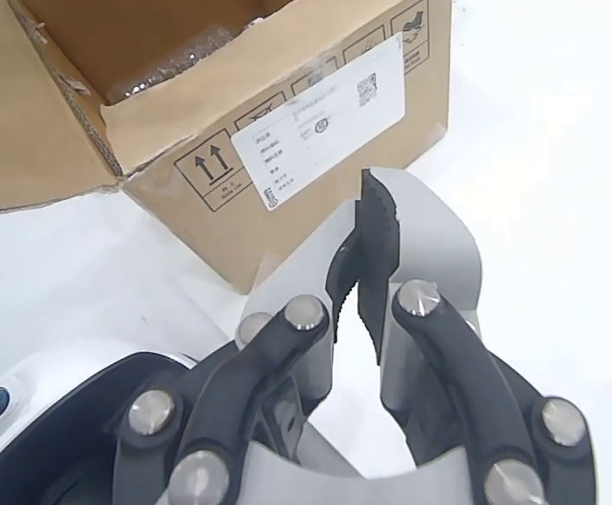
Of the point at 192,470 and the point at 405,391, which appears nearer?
the point at 192,470

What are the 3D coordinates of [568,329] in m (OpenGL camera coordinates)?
(0.180, -0.058, -0.273)

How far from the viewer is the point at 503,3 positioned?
437 millimetres

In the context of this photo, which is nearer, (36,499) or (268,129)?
(268,129)

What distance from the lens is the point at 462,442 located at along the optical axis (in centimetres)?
6.6

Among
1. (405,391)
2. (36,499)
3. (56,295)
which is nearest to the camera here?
(405,391)

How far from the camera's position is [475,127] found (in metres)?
0.370

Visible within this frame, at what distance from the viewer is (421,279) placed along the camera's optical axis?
0.307 feet

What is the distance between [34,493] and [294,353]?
780mm

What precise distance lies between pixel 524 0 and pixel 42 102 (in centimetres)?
49.1

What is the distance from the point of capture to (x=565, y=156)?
331 millimetres

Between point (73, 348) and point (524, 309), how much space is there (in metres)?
0.665

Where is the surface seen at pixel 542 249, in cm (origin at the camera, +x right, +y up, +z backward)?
(17.9, -0.1, -30.3)

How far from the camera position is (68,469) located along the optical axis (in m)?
0.694

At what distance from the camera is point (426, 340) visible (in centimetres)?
7.8

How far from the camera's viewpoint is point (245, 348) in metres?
0.085

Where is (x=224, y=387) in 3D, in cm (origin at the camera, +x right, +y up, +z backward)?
(-1.5, -2.4, -7.7)

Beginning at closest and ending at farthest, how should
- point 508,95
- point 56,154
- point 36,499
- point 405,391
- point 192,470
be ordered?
point 192,470 → point 405,391 → point 56,154 → point 508,95 → point 36,499

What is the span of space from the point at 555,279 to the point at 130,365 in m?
0.624

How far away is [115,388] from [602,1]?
0.848 m

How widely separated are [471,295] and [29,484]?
0.784 m

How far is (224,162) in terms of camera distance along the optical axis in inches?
9.67

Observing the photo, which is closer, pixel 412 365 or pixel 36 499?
pixel 412 365
